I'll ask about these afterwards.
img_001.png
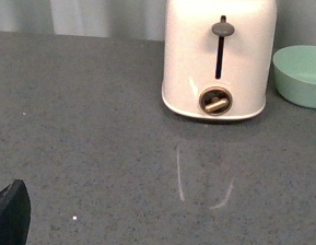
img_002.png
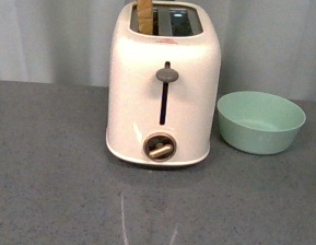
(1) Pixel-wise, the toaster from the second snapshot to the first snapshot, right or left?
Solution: right
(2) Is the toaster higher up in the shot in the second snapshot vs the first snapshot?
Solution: no
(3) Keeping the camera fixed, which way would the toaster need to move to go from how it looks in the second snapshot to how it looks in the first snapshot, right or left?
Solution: right
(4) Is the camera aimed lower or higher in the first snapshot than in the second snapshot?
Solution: lower
